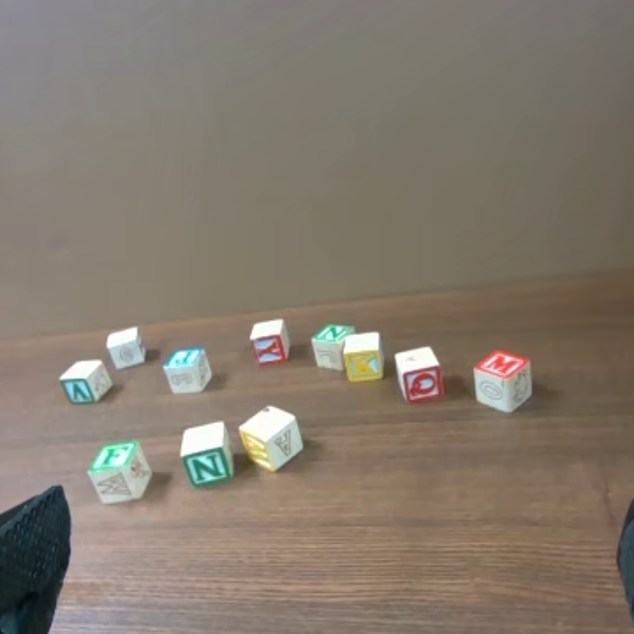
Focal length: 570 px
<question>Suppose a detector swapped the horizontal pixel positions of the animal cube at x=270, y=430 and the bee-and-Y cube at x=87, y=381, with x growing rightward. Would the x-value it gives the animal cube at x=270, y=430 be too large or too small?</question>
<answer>Too small.</answer>
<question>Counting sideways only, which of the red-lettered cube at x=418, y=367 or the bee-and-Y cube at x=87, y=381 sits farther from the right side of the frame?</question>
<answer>The bee-and-Y cube.</answer>
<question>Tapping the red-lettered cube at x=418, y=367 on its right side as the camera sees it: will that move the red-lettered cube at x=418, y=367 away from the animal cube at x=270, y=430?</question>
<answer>No.</answer>
